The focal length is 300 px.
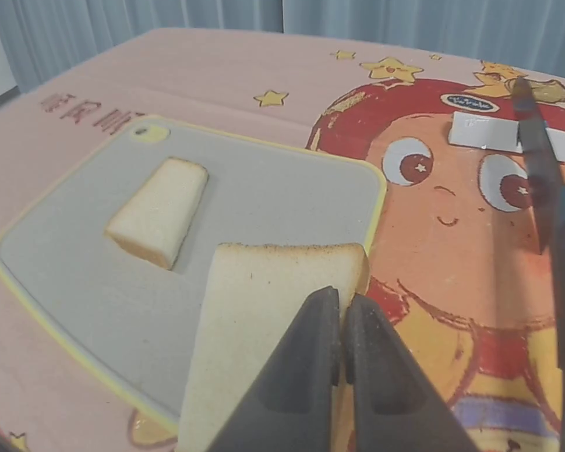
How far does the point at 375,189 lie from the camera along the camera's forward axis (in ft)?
0.663

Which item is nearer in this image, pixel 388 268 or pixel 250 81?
pixel 388 268

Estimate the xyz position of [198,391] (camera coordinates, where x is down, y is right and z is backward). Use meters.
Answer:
(0.060, -0.031, -0.108)

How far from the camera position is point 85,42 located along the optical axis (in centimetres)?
144.1

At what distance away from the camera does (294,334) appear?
0.078m

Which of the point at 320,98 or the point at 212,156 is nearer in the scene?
the point at 212,156

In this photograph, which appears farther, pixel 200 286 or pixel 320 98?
pixel 320 98

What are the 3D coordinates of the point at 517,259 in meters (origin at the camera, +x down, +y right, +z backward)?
(0.029, 0.140, -0.155)

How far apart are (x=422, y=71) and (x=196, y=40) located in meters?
0.395

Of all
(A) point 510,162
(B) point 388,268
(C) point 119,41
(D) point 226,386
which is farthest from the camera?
(C) point 119,41

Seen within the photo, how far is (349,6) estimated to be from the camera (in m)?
0.744

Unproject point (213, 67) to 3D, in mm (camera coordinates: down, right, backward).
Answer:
(-209, -102, -377)

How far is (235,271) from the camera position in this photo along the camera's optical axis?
11.7 centimetres

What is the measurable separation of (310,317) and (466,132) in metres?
0.222

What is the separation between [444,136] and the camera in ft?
0.776

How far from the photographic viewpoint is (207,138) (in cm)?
26.3

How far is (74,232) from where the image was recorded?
0.206 m

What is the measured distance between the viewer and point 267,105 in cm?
29.6

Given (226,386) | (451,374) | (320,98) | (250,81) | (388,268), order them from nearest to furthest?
(226,386)
(451,374)
(388,268)
(320,98)
(250,81)

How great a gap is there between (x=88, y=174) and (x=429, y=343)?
0.277m

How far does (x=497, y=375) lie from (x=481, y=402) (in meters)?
0.016

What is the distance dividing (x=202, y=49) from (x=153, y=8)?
102.1 centimetres

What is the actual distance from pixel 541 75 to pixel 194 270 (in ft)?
1.663
